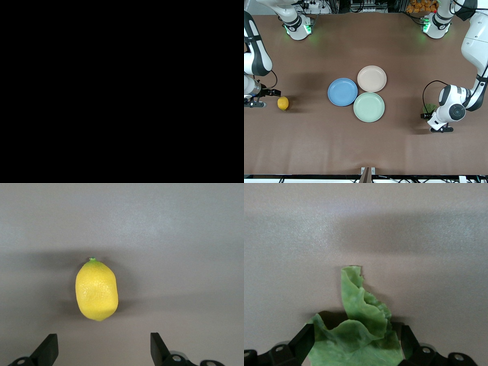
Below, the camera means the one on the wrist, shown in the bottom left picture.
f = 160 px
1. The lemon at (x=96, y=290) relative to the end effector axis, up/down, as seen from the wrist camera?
up: 1.5 in
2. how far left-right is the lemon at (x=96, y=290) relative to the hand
left: 0.5 in
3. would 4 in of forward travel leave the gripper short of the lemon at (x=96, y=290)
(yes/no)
no
